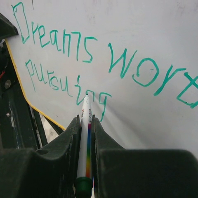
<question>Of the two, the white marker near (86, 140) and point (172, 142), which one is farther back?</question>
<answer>point (172, 142)</answer>
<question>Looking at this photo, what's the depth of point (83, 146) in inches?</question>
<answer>4.0</answer>
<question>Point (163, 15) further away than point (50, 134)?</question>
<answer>no</answer>
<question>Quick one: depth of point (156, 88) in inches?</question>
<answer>6.0</answer>
